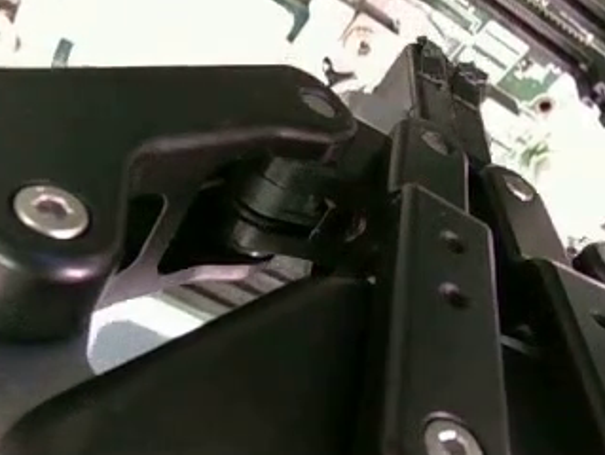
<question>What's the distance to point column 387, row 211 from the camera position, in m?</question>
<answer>0.105</answer>
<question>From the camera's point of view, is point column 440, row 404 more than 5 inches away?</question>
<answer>Nope</answer>
